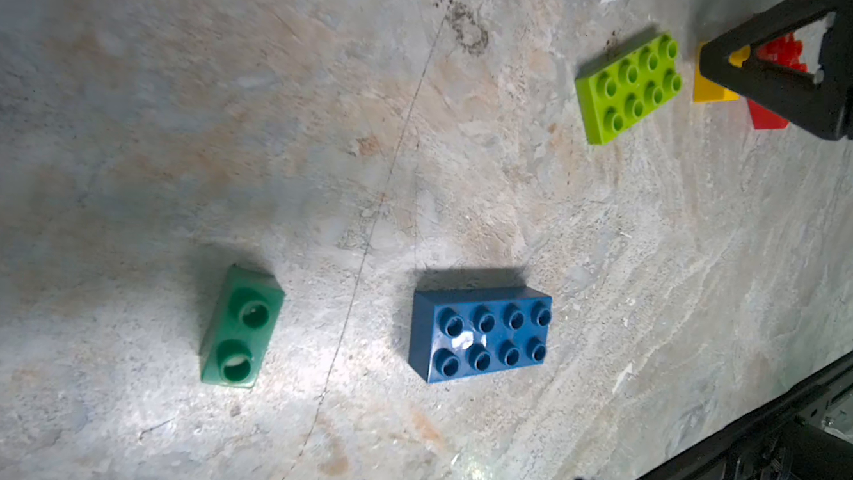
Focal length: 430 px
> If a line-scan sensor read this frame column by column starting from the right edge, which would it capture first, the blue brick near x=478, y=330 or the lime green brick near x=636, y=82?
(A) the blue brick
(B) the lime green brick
(B) the lime green brick
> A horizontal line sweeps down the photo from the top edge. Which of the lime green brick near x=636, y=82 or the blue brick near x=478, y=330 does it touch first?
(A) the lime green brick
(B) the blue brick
(A) the lime green brick
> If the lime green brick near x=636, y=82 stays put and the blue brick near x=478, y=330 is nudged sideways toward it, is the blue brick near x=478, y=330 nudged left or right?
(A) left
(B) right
(B) right
